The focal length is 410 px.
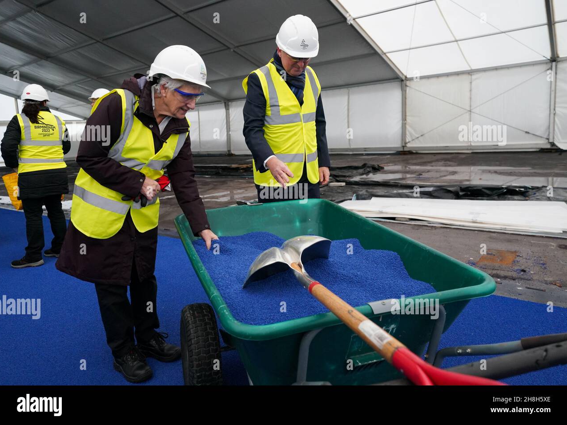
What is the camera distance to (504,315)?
2194mm

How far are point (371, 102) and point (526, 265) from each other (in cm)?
1178

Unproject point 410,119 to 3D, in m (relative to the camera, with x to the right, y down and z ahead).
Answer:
(4.08, -2.97, 13.15)

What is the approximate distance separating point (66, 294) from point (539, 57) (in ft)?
39.9

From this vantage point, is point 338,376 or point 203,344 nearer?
point 338,376

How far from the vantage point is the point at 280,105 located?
2.32 m

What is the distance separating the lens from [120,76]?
14449 millimetres

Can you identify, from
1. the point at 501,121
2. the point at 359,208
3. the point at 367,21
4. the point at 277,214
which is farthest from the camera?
the point at 501,121

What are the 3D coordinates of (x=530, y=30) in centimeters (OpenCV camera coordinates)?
(568, -417, 942)

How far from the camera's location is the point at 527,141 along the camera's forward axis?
11308mm

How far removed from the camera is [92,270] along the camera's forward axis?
5.49 ft

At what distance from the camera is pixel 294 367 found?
1156 mm

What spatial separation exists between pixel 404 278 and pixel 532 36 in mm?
10745

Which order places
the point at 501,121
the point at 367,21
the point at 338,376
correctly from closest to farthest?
the point at 338,376
the point at 367,21
the point at 501,121

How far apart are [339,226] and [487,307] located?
0.97 m

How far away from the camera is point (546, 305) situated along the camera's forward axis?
2.25m

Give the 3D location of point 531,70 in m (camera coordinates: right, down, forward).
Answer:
(6.61, -3.78, 10.94)

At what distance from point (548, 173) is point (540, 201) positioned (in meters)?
2.77

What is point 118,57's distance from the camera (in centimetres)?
1268

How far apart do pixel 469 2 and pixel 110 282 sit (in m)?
9.36

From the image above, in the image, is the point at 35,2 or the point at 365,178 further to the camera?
the point at 35,2

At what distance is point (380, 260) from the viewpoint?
1672 millimetres

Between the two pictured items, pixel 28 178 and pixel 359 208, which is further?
pixel 359 208
